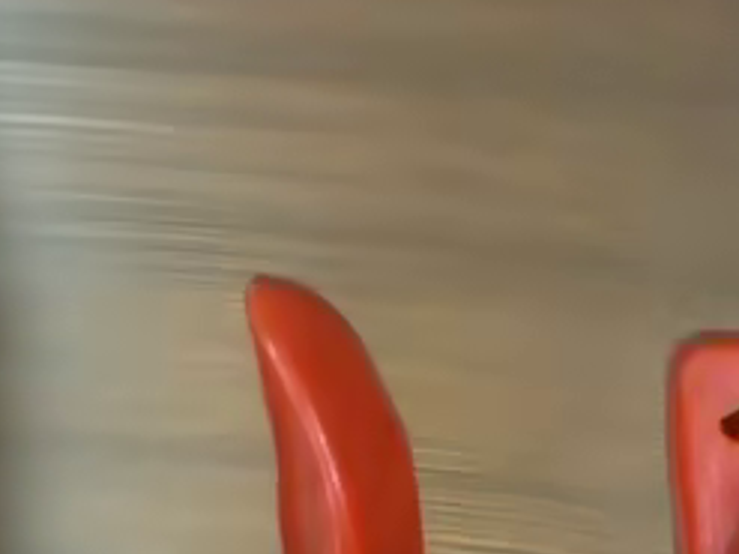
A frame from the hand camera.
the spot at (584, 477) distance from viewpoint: 257 mm
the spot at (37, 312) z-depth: 267 mm
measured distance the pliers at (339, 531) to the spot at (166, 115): 199 mm
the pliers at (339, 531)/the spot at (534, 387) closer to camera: the pliers at (339, 531)
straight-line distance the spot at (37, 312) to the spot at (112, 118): 57 mm
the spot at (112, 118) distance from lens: 264 mm
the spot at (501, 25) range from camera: 255 mm
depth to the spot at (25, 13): 265 mm
